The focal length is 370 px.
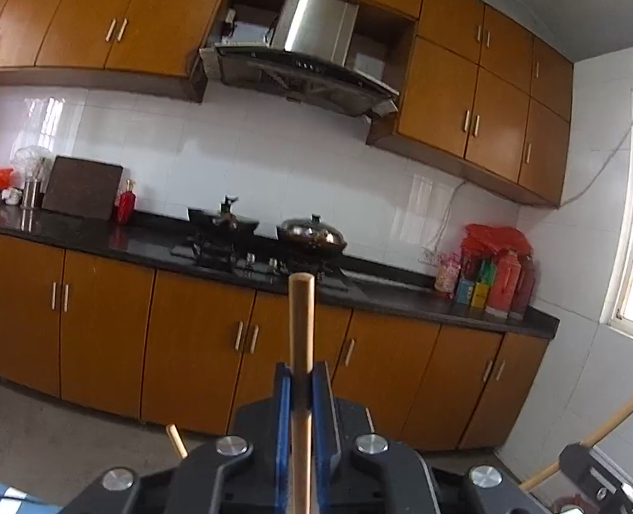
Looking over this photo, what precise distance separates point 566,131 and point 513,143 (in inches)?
19.09

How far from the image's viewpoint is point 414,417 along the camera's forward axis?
153.1 cm

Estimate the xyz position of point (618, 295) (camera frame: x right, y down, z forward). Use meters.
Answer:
(1.495, 0.151, 1.359)

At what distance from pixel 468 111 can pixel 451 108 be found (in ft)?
0.33

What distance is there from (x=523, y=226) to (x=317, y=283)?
1.47 metres

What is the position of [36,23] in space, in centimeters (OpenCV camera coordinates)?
(-130.3, -115.7, 110.2)

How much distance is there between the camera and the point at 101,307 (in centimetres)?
119.3

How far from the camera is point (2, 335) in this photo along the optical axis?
1112mm

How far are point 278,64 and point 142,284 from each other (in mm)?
994

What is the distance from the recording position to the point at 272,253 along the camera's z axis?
161.2cm

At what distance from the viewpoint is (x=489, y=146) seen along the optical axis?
1625 millimetres

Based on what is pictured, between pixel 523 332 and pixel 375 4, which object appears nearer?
pixel 375 4

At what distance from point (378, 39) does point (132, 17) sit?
50.17 inches

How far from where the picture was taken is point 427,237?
6.617ft

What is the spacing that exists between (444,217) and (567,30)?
4.839 ft

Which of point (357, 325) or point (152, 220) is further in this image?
point (152, 220)

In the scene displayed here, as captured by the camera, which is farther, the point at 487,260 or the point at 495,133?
the point at 487,260

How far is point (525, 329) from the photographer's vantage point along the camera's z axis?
1.59 meters

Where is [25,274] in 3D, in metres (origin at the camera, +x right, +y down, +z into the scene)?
(-1.126, 0.044, 1.106)

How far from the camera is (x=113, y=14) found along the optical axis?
1191 mm

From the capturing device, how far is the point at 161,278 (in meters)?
1.23
